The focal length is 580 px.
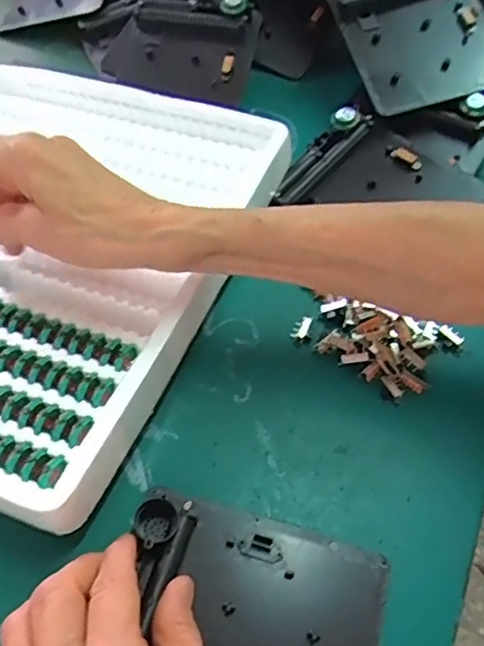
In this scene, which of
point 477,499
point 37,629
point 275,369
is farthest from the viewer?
point 275,369

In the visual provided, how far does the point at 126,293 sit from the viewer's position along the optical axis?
359 millimetres

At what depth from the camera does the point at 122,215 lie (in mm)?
302

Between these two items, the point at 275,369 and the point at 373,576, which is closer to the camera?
the point at 373,576

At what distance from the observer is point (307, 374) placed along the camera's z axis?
1.189 feet

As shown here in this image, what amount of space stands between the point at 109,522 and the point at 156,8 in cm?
45.3

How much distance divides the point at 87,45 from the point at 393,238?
0.434 m

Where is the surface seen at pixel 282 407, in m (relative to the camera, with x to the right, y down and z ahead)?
(0.025, 0.051, 0.350)

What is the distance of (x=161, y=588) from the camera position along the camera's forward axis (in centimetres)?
27.4

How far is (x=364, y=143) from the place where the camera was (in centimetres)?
46.2

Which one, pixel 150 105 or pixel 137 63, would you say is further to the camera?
pixel 137 63

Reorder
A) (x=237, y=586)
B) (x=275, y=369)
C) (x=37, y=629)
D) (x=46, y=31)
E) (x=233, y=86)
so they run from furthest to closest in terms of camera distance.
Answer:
(x=46, y=31), (x=233, y=86), (x=275, y=369), (x=237, y=586), (x=37, y=629)

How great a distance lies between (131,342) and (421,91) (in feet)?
1.002

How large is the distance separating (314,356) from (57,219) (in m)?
0.172

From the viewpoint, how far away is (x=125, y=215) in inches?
11.91

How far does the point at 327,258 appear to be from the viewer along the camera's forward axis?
305 mm

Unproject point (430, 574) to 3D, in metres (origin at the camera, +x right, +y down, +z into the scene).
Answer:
(0.097, 0.129, 0.291)

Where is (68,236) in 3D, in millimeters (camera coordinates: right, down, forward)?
(-90, -44, 309)

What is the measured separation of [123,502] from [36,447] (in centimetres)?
5.5

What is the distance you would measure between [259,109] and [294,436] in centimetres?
33.7

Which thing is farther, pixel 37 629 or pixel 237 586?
pixel 237 586

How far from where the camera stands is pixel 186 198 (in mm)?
419

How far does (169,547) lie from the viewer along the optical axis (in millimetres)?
284
